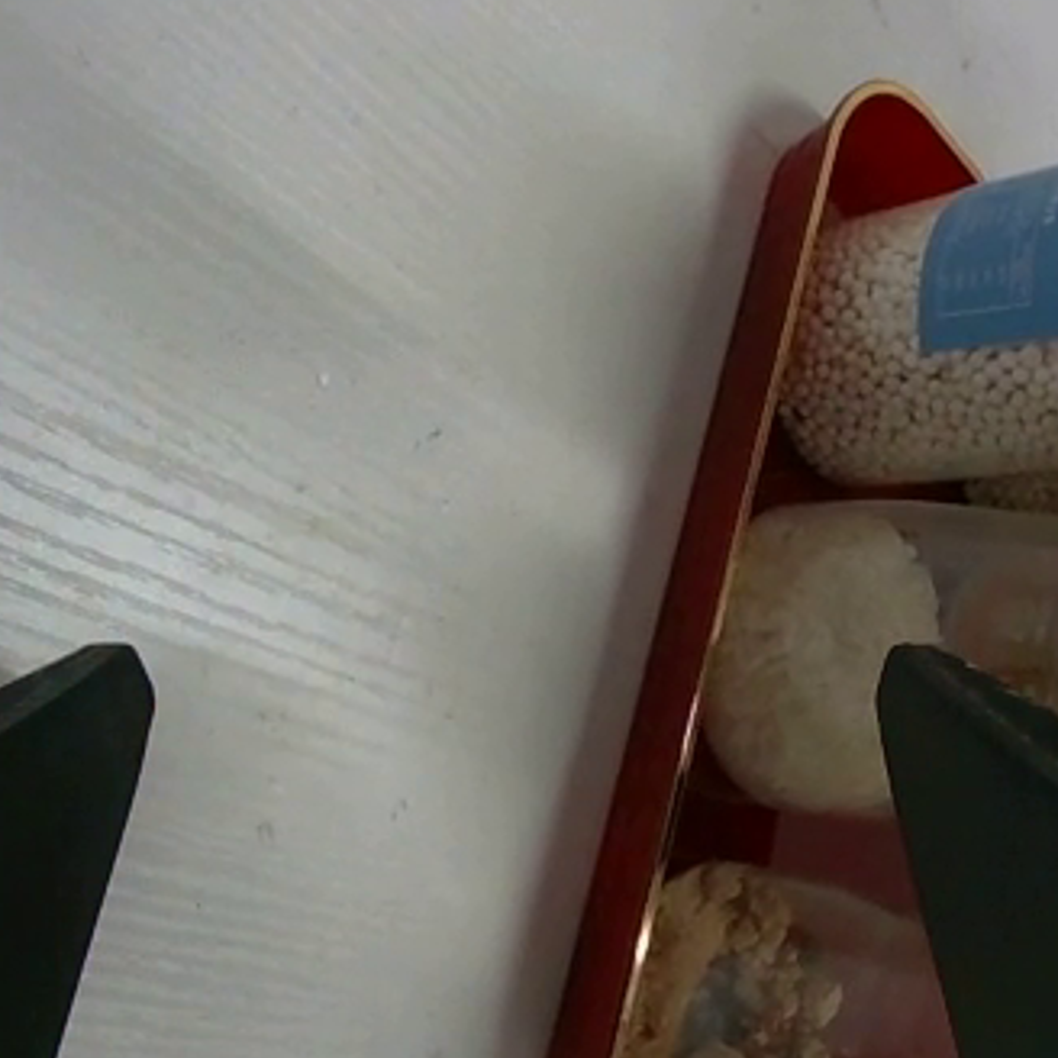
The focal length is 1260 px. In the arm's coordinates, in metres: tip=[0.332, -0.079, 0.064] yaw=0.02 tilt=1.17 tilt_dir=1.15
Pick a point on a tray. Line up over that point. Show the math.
Tray: at (882, 153)
Spot straight below the gripper: (268, 672)
Error right in the picture ≈ 0.144 m
Error up in the picture ≈ 0.116 m
Picture right, in the arm's axes = (cos(yaw), sin(yaw)) = (cos(0.02), sin(0.02)) = (1.000, 0.020)
Picture up, in the arm's axes = (-sin(yaw), cos(yaw)) = (-0.020, 1.000)
Move = error right × picture right + error up × picture up = 0.144 × (1.000, 0.020) + 0.116 × (-0.020, 1.000) = (0.142, 0.119) m
New position = tip + move = (0.332, -0.079) + (0.142, 0.119) = (0.474, 0.040) m
Distance to move = √(0.142² + 0.119²) = 0.185 m
Lined up already (within 0.02 m)? 0.185 ≥ 0.02, so no
